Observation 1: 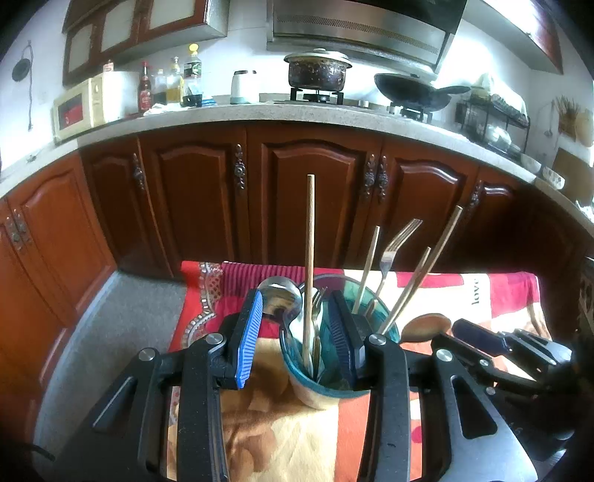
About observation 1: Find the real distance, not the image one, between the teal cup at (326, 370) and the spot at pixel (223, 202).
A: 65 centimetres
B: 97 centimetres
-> A
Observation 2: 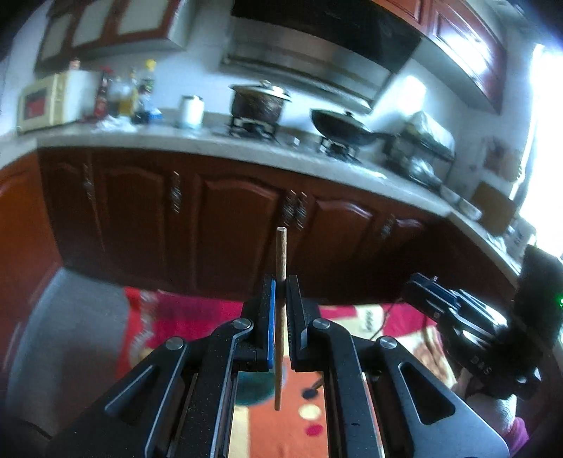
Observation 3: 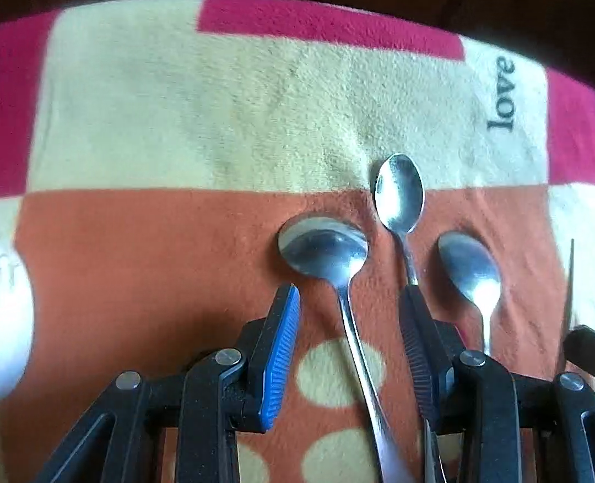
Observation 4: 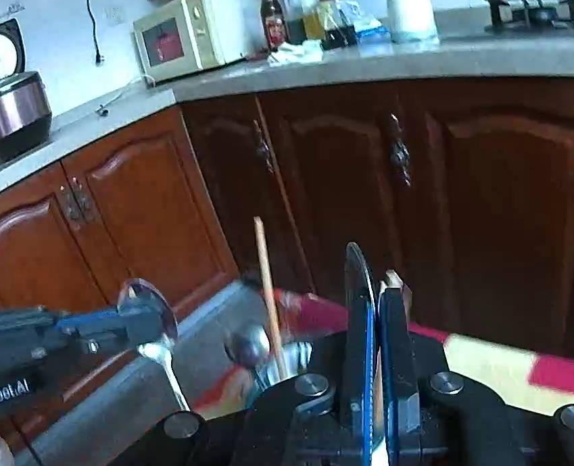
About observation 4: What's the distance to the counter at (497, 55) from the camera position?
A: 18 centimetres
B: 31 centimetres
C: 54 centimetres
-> C
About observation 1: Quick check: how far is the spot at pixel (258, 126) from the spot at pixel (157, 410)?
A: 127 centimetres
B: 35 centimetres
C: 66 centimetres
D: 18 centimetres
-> C
